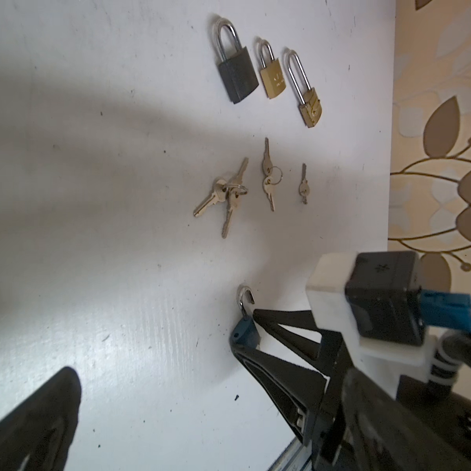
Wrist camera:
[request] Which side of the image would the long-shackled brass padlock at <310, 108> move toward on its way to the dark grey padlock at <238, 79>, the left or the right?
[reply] left
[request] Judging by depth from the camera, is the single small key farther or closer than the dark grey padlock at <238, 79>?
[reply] farther
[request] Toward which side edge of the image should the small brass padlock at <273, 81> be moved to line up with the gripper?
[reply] left
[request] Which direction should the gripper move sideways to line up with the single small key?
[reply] right
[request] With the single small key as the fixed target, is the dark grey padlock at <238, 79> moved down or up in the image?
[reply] down
